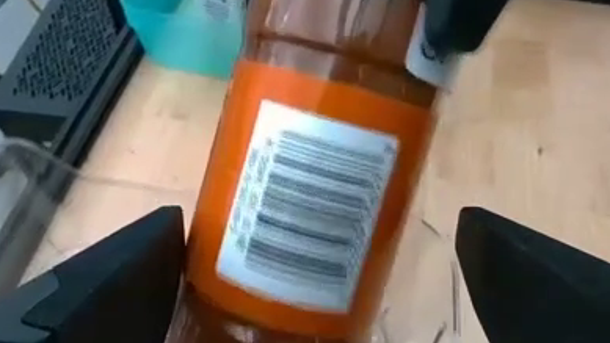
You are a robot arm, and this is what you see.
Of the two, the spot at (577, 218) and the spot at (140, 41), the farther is the spot at (140, 41).
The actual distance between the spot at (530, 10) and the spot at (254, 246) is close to forty-seven centimetres.
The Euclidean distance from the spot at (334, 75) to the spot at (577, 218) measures thirty-three centimetres.
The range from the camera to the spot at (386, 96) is eight centimetres.
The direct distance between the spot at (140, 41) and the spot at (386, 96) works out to thirty-eight centimetres.
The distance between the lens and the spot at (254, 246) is nine centimetres.
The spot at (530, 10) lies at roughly forty-seven centimetres from the camera.
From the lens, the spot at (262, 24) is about nine centimetres away.
